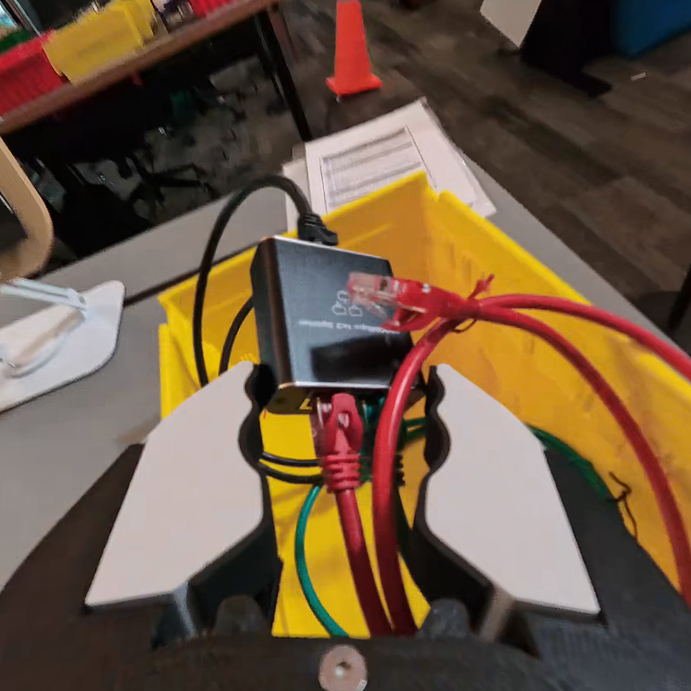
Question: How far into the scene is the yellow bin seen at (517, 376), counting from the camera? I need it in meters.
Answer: 0.254

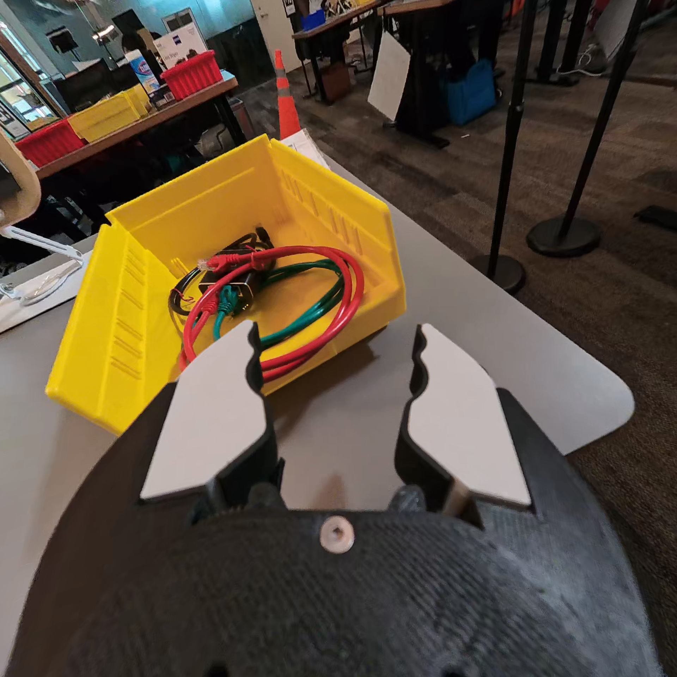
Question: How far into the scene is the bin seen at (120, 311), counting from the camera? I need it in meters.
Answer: 0.240

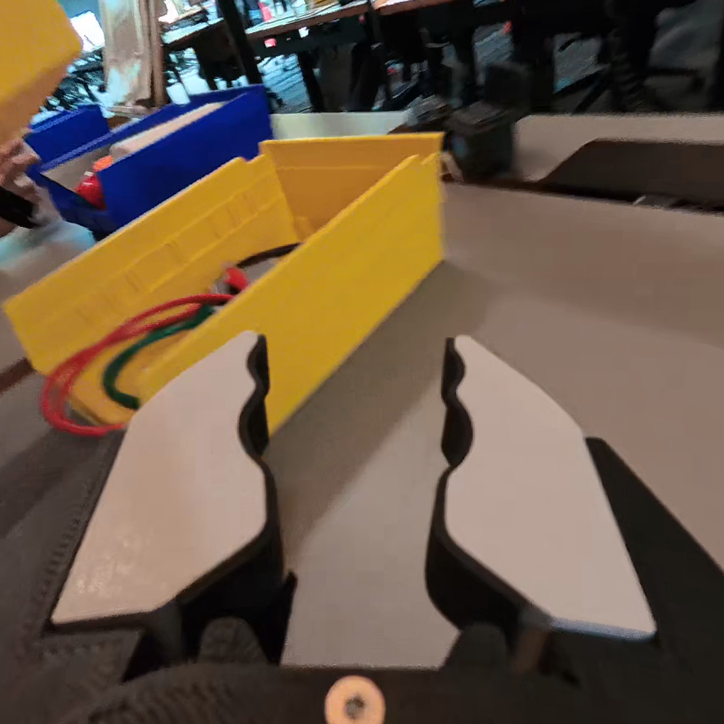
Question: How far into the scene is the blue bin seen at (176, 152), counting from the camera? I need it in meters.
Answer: 0.651

